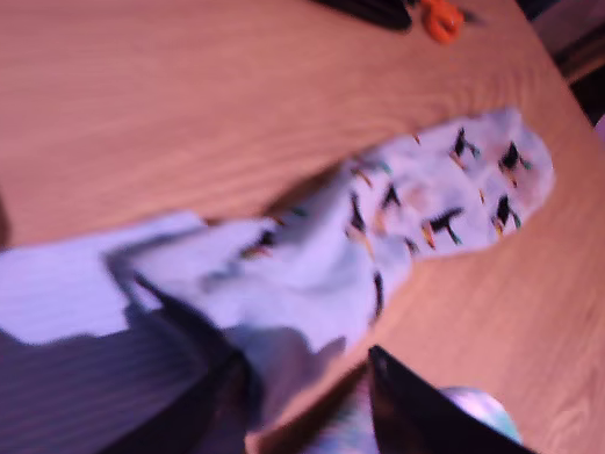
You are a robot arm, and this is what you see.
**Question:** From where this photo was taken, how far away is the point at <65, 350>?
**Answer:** 154 mm

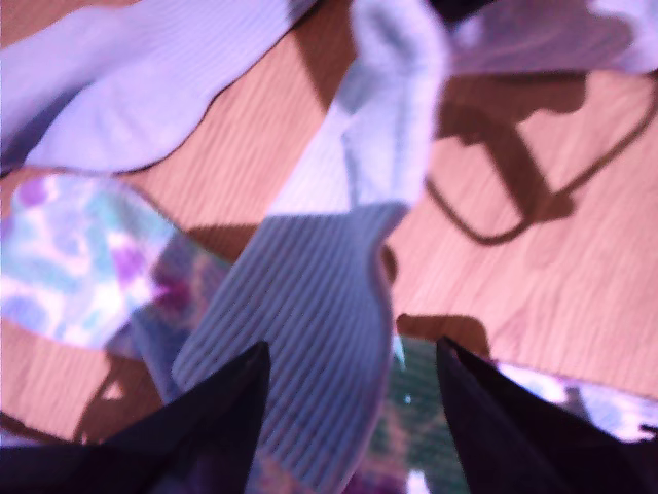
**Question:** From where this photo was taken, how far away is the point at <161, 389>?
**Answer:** 166 mm

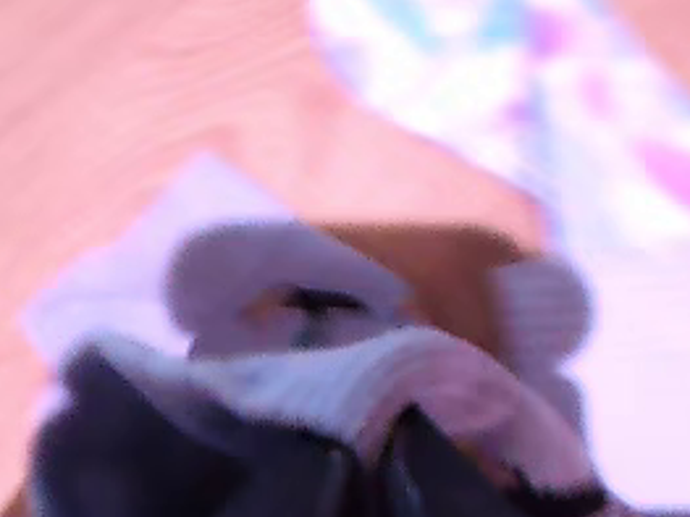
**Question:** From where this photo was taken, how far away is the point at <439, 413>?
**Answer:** 132 mm

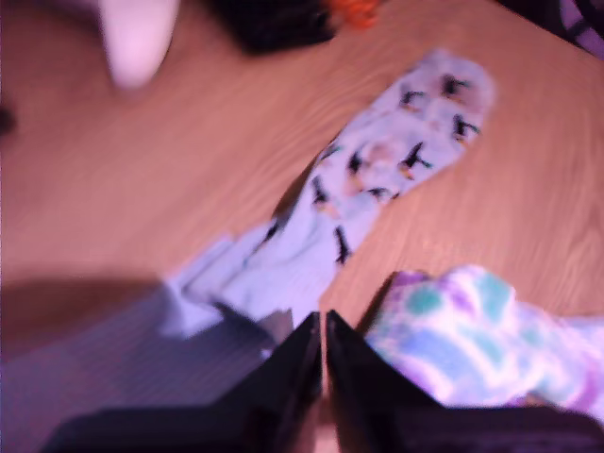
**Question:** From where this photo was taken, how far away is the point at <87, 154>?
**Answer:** 237 mm

